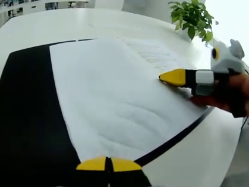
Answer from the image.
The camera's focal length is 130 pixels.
Question: Who is nearer to the camera, the black cover located at (29, 136) or the blank page located at (111, 93)?
A: the blank page
B: the black cover
Answer: B

Question: How far from the camera would you say the surface at (63, 41) is?
A: 7 inches
B: 11 inches
C: 3 inches
D: 5 inches
Answer: B

Question: I'm trying to tell which is farther from the camera, the surface at (172, 48) or the surface at (167, 176).
A: the surface at (172, 48)
B: the surface at (167, 176)
Answer: A

